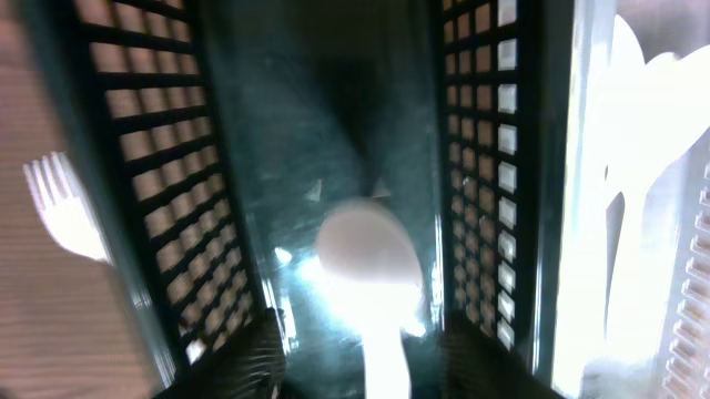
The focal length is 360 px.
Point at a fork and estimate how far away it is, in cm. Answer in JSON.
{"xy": [64, 211], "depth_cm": 17.9}
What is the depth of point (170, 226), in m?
0.118
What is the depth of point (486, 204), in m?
0.131
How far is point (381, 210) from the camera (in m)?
0.184
